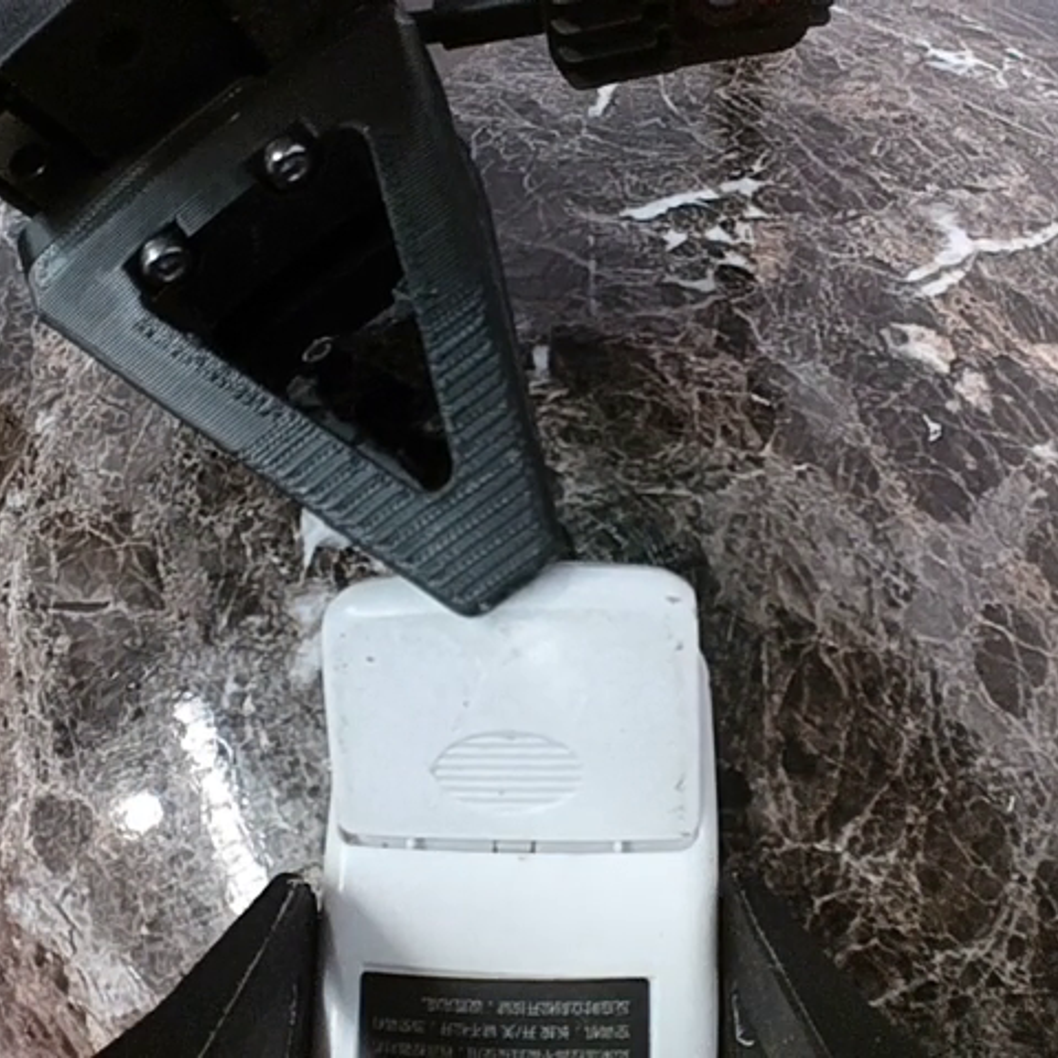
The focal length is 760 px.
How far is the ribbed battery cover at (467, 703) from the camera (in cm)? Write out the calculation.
Physical size ≈ 4.8 cm
Endpoints: (326, 703), (694, 705)
Size in pixels = √((694 - 326)² + (705 - 703)²) = 368 px
Depth = focal length × physical size / size in pixels = 760 × 4.8 / 368 = 9.9 cm
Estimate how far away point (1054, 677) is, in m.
0.10
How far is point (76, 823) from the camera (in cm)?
12.1
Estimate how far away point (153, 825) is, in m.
0.12
